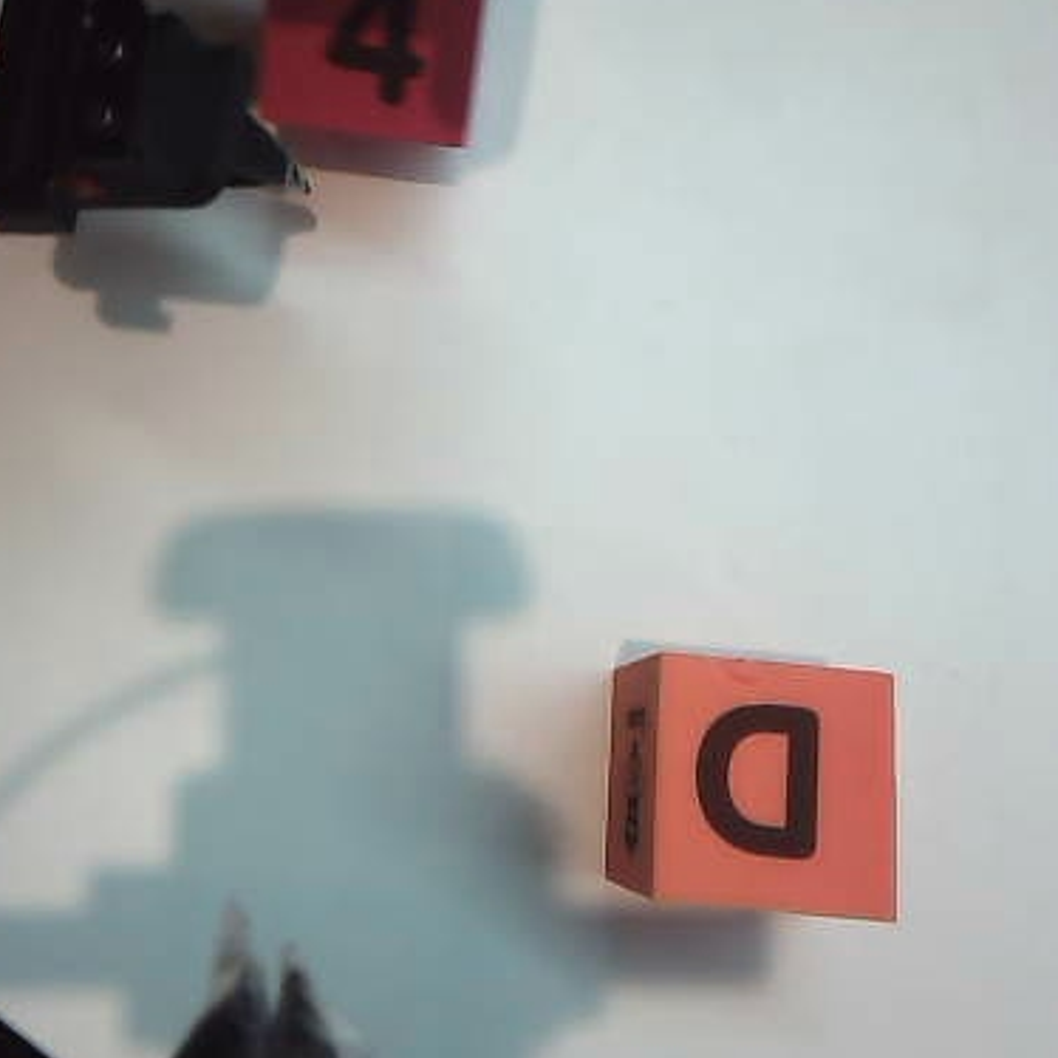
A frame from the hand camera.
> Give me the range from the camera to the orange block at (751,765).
27.0 centimetres
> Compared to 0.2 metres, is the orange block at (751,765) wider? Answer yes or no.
No
